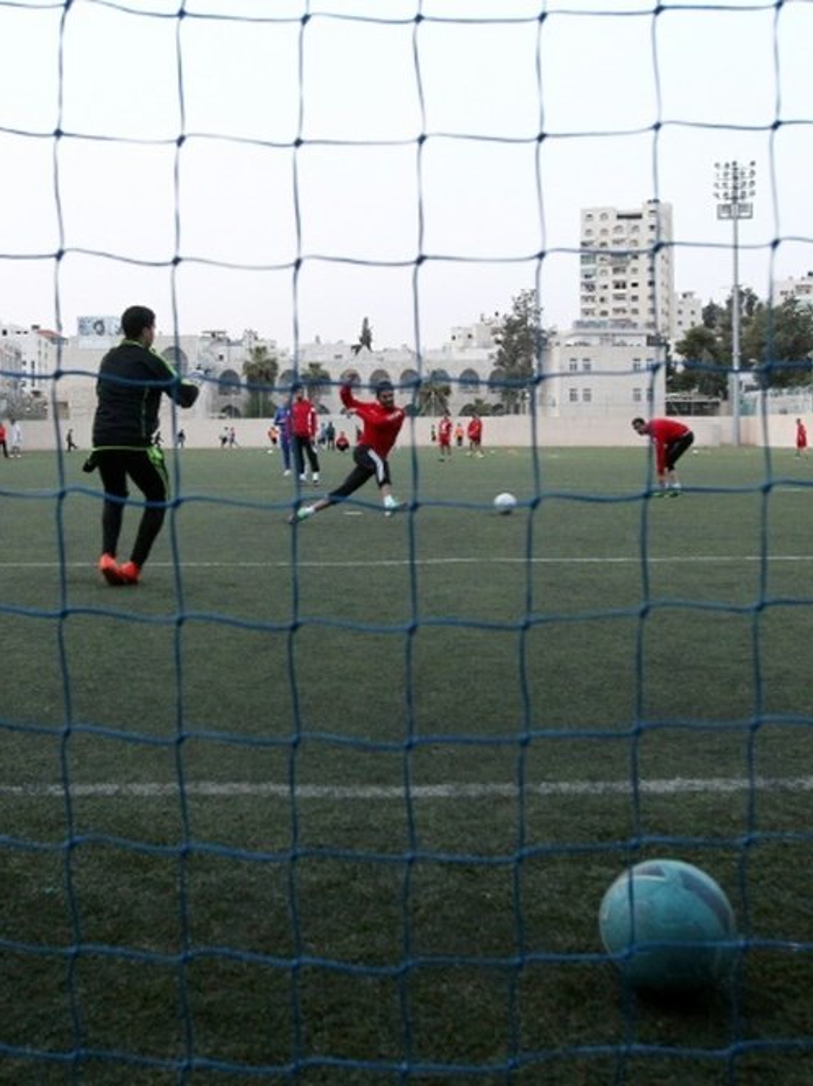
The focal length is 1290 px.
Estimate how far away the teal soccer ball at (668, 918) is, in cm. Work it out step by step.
Edges: (597, 925), (736, 925)
Physical size ≈ 28.8 cm
Size in the image = 736 − 597 = 139 px
Depth = focal length × physical size / size in the image = 1290 × 28.8 / 139 = 267.3 cm
